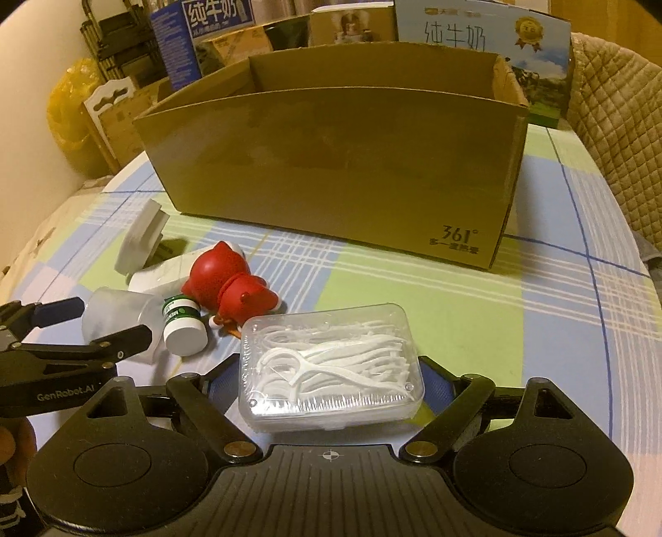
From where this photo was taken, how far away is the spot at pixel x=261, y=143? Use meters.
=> 0.199 meters
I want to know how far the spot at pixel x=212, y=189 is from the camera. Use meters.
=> 0.264 meters
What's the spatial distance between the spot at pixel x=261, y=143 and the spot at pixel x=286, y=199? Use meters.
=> 0.053 meters
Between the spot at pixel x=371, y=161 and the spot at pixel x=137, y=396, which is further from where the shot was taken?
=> the spot at pixel x=371, y=161
